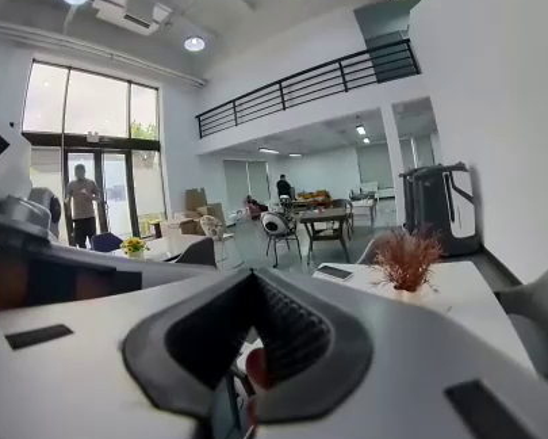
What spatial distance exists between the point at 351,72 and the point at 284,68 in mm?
1585

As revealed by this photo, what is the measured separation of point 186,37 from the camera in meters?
3.866

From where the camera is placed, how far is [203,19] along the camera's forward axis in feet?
11.276

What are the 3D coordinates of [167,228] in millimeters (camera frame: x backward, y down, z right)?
(-4649, 296, -2586)

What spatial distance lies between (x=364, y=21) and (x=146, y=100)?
19.596 ft

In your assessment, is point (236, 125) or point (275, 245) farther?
point (236, 125)

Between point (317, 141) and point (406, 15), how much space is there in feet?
13.059

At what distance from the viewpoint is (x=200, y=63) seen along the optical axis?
16.113 feet

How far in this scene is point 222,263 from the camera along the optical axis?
10.562 feet

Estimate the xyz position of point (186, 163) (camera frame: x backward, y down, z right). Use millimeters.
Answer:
(-5332, -1546, -2518)

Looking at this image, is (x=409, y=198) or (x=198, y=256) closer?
(x=198, y=256)

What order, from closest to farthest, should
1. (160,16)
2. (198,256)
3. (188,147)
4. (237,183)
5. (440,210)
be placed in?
(198,256)
(440,210)
(160,16)
(188,147)
(237,183)

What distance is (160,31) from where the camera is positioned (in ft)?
11.140

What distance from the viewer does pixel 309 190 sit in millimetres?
6735

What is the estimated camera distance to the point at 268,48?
3.985 meters

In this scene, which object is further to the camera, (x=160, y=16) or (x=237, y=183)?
(x=237, y=183)

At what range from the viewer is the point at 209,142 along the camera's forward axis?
5.481 meters

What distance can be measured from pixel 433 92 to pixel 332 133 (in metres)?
2.666

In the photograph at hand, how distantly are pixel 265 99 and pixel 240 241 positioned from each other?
11.366 feet

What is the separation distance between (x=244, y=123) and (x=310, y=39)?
2662 millimetres

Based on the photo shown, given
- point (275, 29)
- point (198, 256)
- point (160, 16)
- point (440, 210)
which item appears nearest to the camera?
point (198, 256)

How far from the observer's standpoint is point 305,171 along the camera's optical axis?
6.659 m

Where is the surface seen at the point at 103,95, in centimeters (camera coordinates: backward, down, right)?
(-333.3, -281.9, -415.5)
